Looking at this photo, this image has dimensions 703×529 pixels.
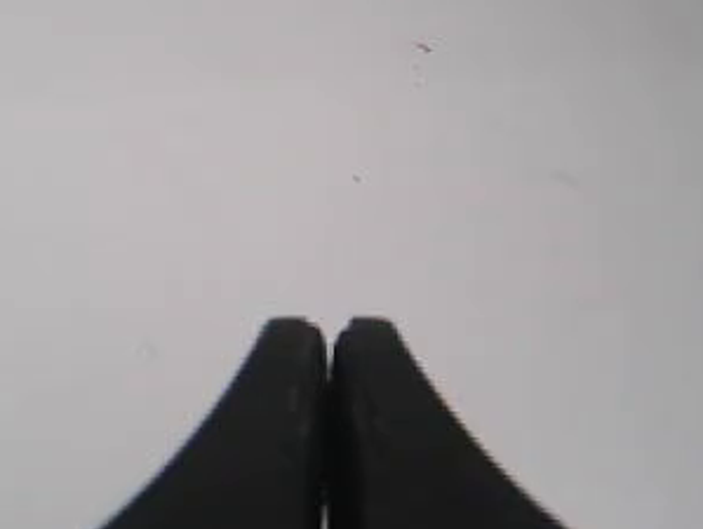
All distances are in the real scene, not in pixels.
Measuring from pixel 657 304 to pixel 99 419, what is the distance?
179mm

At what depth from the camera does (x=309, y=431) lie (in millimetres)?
93

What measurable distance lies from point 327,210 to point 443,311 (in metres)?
0.065

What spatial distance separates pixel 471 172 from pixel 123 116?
0.144 metres

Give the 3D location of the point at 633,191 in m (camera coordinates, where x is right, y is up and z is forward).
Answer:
(0.103, 0.027, 0.425)

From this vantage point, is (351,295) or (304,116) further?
(304,116)

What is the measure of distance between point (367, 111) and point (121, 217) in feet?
0.368

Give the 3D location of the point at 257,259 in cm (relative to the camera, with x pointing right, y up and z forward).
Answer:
(-3.2, 0.2, 39.9)

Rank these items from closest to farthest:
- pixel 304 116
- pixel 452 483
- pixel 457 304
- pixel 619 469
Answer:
pixel 452 483 → pixel 619 469 → pixel 457 304 → pixel 304 116

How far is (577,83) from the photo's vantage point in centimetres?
48.1

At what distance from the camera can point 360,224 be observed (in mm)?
414

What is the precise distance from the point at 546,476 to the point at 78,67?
27.8 centimetres

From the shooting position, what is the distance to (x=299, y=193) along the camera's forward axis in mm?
426

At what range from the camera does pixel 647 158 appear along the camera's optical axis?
1.443 ft

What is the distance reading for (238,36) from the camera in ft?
1.682

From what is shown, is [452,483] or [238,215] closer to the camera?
[452,483]

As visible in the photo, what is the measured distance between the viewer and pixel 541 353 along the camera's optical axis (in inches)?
14.39

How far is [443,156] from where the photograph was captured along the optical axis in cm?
44.3

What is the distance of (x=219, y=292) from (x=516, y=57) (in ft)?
0.611

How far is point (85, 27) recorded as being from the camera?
1.712 feet

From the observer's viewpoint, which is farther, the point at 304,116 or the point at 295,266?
the point at 304,116

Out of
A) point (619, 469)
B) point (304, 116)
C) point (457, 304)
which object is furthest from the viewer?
point (304, 116)

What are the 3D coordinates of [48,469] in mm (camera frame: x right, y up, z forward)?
(-86, -57, 334)
